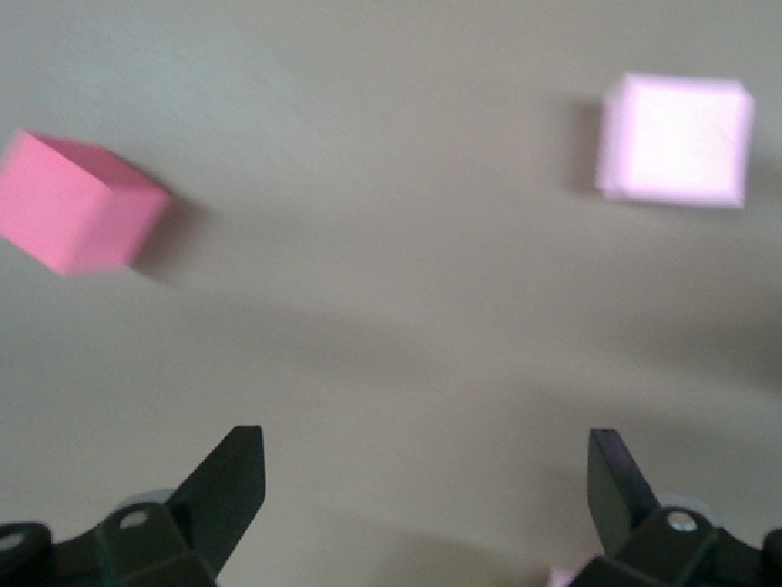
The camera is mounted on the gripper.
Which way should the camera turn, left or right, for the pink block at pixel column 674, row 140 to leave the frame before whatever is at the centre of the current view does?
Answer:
Left.
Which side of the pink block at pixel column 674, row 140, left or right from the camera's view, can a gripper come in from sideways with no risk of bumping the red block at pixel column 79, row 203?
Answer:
Right.
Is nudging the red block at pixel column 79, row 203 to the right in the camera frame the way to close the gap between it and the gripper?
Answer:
Yes.
